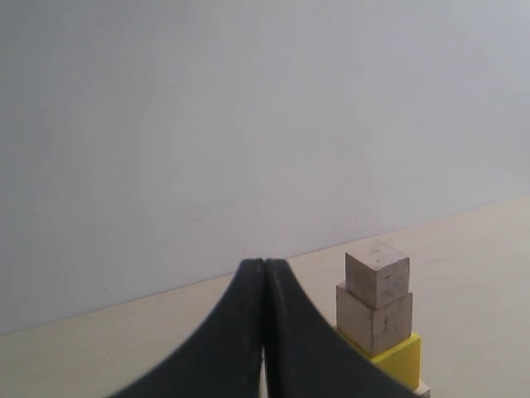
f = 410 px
[request] distance from camera to the yellow cube located at (400, 361)? (Unit: m)
[reply] roughly 0.375 m
[request] For a two-finger grasp, how wide is the small wood cube located at (378, 269)? (Unit: m)
[reply] roughly 0.054 m
[request] Estimate depth: the small wood cube located at (378, 269). (Unit: m)
[reply] roughly 0.338 m
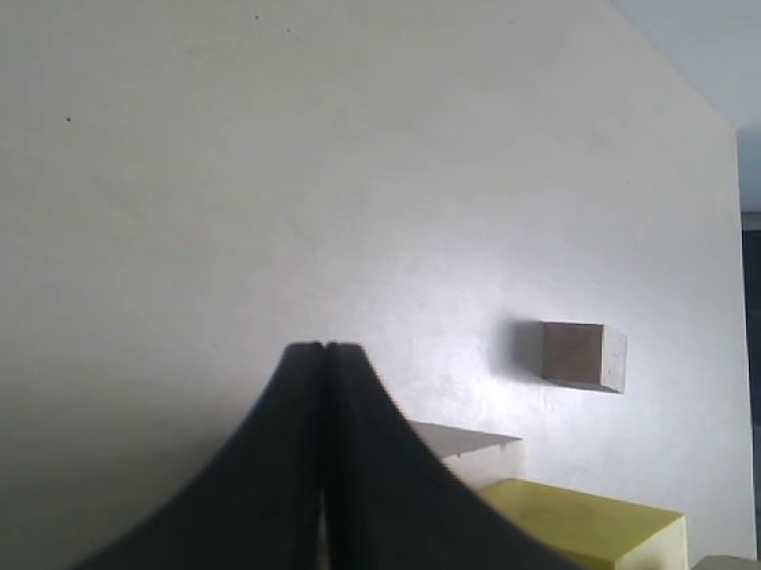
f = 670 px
[request] distance from camera to the small cube located at (584, 354)? (Unit: m)
[reply] roughly 0.441 m
[request] For a two-finger grasp, how wide is the small cube located at (584, 354)? (Unit: m)
[reply] roughly 0.055 m
[request] Estimate depth: the yellow cube located at (602, 533). (Unit: m)
[reply] roughly 0.193 m
